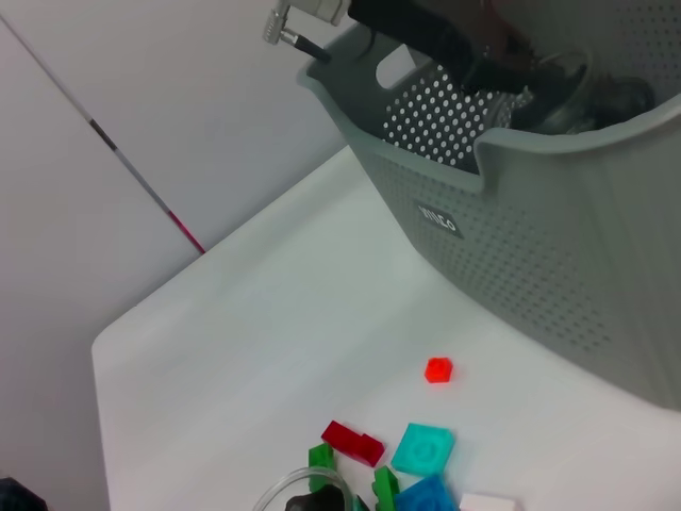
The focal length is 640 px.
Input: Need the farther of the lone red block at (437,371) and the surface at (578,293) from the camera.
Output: the lone red block at (437,371)
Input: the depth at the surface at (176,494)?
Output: 52.4 centimetres
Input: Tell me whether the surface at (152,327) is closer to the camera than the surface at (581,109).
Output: no
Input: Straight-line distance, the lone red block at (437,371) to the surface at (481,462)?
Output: 7.9 centimetres
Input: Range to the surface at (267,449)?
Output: 50.7 centimetres
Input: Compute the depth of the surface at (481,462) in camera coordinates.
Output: 39.8 centimetres
